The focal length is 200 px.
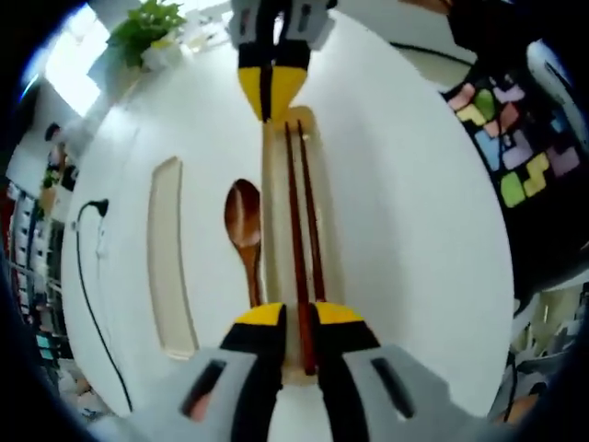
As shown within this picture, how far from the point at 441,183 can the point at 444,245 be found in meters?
0.059

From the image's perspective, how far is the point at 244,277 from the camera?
150 mm

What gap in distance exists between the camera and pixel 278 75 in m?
0.108

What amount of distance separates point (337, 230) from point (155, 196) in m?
0.224

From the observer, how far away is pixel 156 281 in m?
0.162

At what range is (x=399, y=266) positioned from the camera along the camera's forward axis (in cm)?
13.3

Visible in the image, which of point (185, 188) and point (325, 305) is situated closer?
point (325, 305)

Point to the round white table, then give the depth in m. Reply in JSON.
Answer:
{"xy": [414, 230], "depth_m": 0.138}

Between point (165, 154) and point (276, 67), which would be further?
point (165, 154)

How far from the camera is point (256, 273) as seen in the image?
14.6cm

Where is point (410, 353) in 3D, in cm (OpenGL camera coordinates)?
(9.0, -10.9, -10.8)

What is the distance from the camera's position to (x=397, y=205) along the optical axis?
0.482ft

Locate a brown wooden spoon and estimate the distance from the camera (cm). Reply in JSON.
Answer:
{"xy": [244, 221], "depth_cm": 15.1}

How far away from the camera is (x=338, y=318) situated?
0.086m

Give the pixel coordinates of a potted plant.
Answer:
(147, 28)

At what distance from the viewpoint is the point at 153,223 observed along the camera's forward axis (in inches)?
7.30

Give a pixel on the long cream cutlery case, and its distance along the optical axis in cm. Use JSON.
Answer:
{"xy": [276, 185], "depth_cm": 16.7}

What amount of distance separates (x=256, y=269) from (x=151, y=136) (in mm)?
320

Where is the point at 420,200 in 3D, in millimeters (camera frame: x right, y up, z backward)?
(105, 16, -145)

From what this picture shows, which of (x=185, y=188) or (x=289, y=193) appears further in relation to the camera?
(x=185, y=188)

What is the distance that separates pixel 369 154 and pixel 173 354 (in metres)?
0.287
